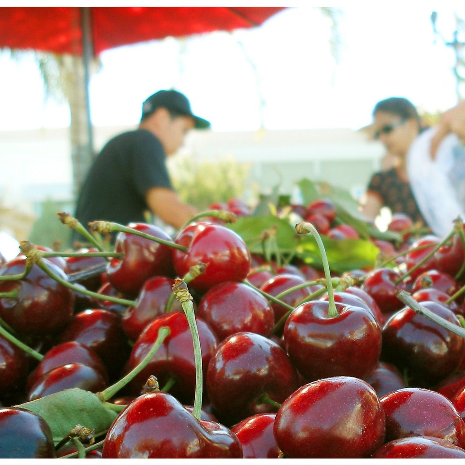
> Does the woman with sunglasses at x=398, y=144 lie farther from the camera than pixel x=18, y=283?
A. Yes
B. No
A
> Nearer to camera: the man in black cap at x=140, y=168, or the black sunglasses at x=389, y=128?
A. the man in black cap
B. the black sunglasses
A
> Identify whichever of pixel x=92, y=211 and pixel x=427, y=332 lies farther from the camera.
A. pixel x=92, y=211
B. pixel x=427, y=332
A
> I want to know how far the black sunglasses at x=389, y=128 is from the woman with sunglasses at x=398, y=144.
A. 13cm
B. 21cm
C. 8cm
C
> Looking at this photo, what's the depth of the black baseball cap at x=172, y=105?
A. 303cm
B. 183cm
C. 66cm
D. 110cm
A
> Camera distance of pixel x=269, y=321?
A. 258cm
B. 154cm
B
